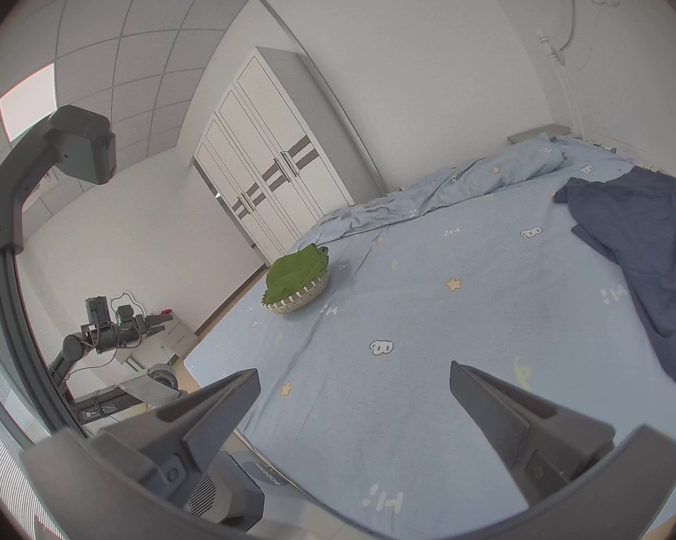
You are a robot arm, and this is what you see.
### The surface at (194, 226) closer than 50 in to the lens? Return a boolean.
False

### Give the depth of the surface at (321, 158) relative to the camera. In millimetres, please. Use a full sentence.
The distance from the camera to the surface at (321, 158) is 1457 mm.

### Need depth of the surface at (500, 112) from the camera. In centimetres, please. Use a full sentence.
The camera is separated from the surface at (500, 112) by 101.5 cm.

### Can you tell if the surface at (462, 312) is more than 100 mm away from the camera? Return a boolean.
True

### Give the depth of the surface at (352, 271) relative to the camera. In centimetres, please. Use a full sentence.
The camera is separated from the surface at (352, 271) by 71.6 cm.

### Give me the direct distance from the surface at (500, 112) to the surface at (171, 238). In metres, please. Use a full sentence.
The distance separating the surface at (500, 112) and the surface at (171, 238) is roughly 4.269 m.

